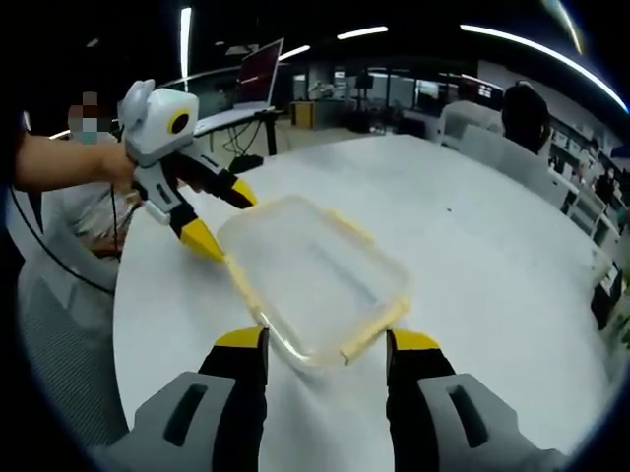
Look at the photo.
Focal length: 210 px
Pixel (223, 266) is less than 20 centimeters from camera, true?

No.

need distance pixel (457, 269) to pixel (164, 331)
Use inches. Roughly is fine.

Estimated: 14 inches.

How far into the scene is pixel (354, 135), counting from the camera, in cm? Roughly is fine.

Looks like 376 centimeters.

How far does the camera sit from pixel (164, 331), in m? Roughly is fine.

I'd estimate 0.17 meters.

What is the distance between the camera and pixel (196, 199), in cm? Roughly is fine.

The depth is 40 centimeters.

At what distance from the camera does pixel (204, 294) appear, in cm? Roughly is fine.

Its depth is about 21 centimeters.

